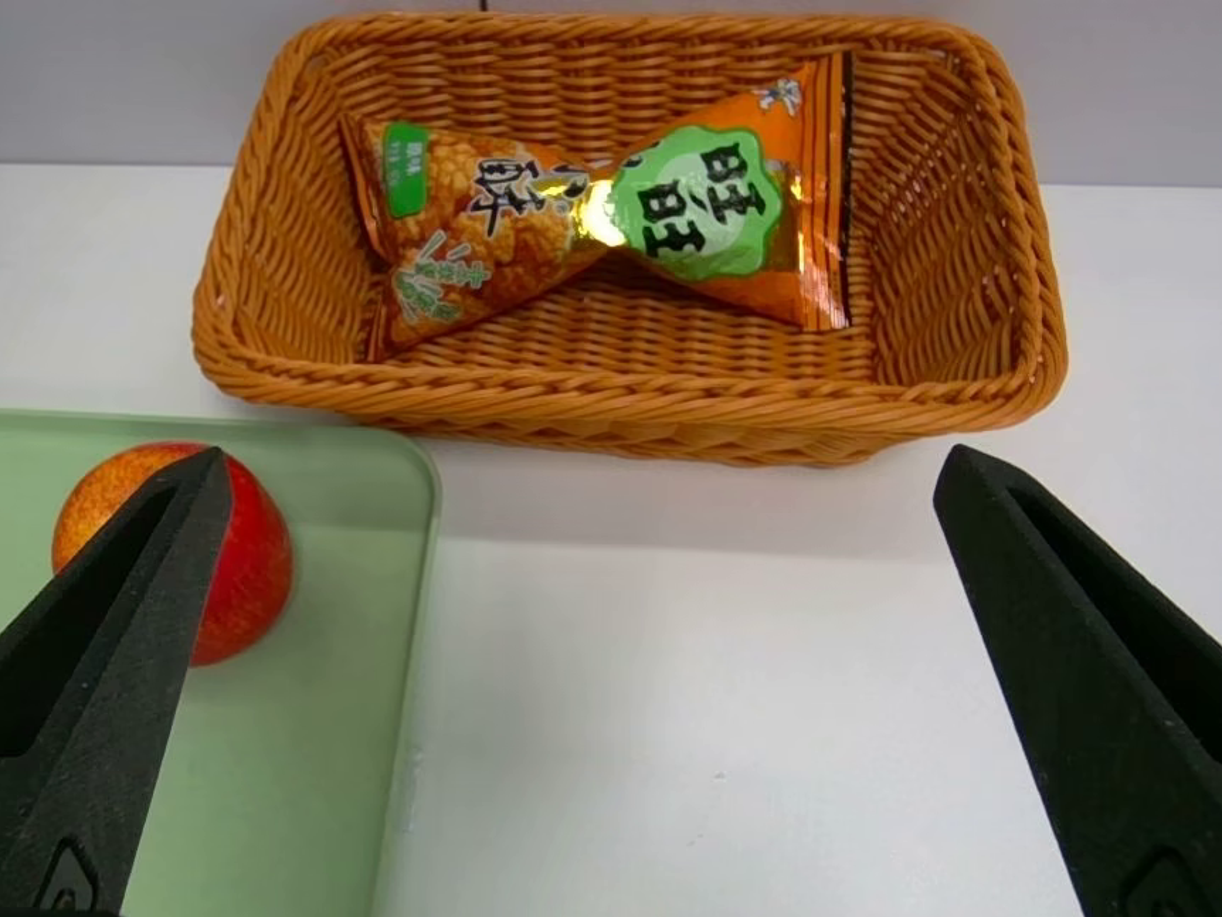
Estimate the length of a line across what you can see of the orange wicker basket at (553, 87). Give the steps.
Actual size ~ 29.3 cm
Edge pixels: (214, 235), (1046, 243)
Size in pixels = sqrt((1046 - 214)**2 + (243 - 235)**2) = 832 px
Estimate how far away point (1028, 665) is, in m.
0.10
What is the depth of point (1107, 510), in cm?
35.8
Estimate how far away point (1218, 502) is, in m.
0.36
